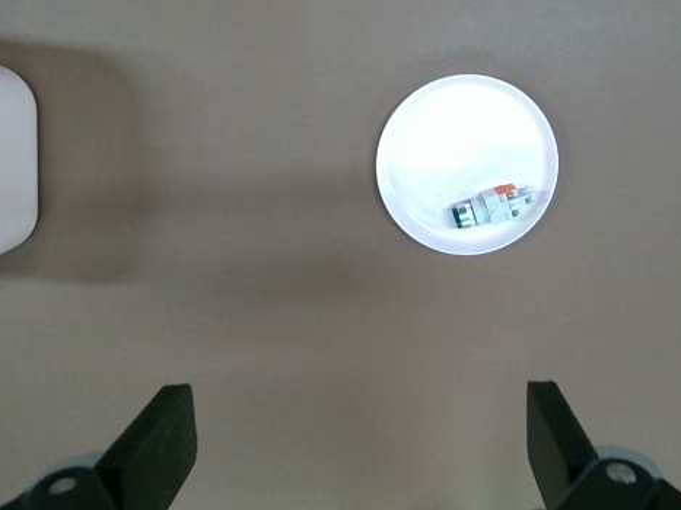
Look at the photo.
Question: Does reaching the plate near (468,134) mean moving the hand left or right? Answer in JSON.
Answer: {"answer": "right"}

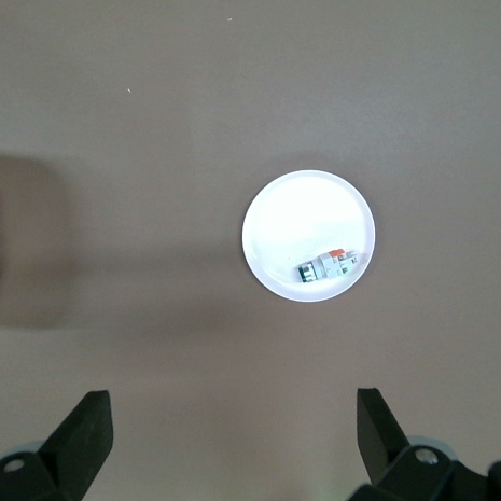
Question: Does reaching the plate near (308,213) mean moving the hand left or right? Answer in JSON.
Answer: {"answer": "right"}

